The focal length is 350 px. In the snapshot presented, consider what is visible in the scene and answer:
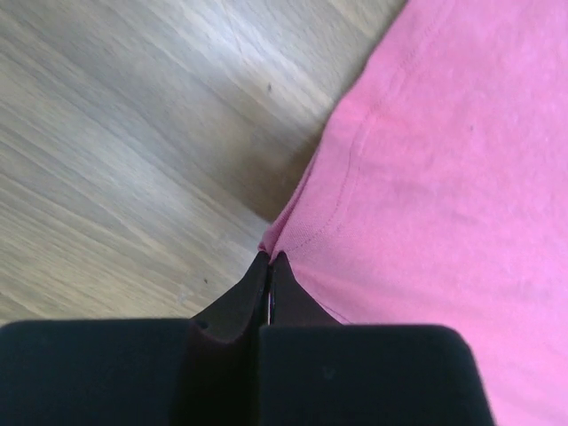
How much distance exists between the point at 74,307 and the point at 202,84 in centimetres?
14.5

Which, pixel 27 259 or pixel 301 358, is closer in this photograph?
pixel 301 358

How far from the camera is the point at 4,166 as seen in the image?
6.63 inches

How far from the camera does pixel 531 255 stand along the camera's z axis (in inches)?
8.64

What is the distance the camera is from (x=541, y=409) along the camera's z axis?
0.267 m

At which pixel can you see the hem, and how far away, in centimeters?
(355,169), 18.8 centimeters

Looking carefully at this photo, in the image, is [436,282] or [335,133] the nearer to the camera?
[335,133]

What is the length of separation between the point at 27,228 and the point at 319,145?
0.159 m

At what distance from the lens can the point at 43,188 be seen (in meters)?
0.174

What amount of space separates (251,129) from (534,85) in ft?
0.498

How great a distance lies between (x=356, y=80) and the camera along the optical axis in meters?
0.176

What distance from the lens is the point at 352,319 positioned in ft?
0.715

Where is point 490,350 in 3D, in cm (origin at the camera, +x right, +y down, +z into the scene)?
(14.3, 9.2, 24.1)

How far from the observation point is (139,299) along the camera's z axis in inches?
7.95

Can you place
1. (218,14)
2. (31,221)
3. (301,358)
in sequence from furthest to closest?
(31,221)
(218,14)
(301,358)

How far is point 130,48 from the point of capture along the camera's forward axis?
0.520 feet

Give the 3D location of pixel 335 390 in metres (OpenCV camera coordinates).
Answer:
(0.004, 0.015, 0.030)

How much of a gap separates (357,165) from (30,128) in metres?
0.163
